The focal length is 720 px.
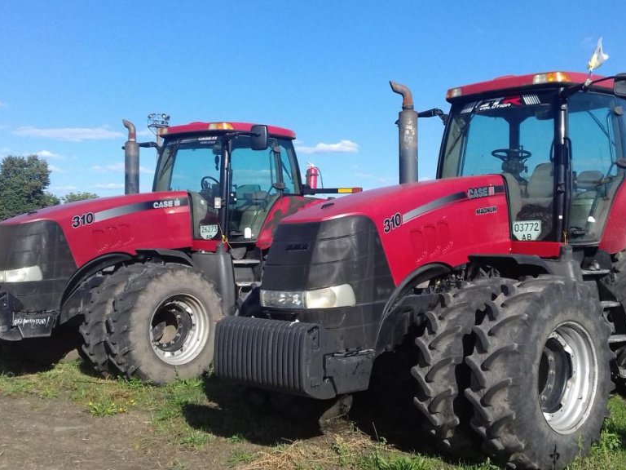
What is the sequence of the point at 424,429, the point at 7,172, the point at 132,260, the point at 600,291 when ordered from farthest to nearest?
1. the point at 7,172
2. the point at 132,260
3. the point at 600,291
4. the point at 424,429

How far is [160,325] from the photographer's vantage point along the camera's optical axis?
7653mm

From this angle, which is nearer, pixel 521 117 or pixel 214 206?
pixel 521 117

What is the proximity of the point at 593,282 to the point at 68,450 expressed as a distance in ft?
13.3

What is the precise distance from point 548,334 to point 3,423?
438cm

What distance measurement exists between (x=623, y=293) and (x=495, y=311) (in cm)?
194

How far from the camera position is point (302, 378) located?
4.27 meters

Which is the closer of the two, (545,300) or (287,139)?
(545,300)

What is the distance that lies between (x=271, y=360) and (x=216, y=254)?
382 centimetres

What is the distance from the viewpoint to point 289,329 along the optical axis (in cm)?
440

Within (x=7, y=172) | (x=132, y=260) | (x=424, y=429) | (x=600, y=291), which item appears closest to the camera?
(x=424, y=429)

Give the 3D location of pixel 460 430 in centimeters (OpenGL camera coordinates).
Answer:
(87, -115, -422)

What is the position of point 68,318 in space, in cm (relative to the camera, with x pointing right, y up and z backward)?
(-246, -84, -744)

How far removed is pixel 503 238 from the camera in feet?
18.3

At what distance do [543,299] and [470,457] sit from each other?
3.41 feet

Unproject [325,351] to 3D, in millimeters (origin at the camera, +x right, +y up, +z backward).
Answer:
(78, -707, -4408)

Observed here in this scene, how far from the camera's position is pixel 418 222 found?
197 inches

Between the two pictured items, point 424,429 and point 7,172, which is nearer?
point 424,429

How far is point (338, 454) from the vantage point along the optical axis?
467cm

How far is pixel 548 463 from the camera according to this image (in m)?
4.18

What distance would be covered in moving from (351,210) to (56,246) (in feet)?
12.9

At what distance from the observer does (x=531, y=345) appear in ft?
13.7

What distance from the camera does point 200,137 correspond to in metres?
8.74
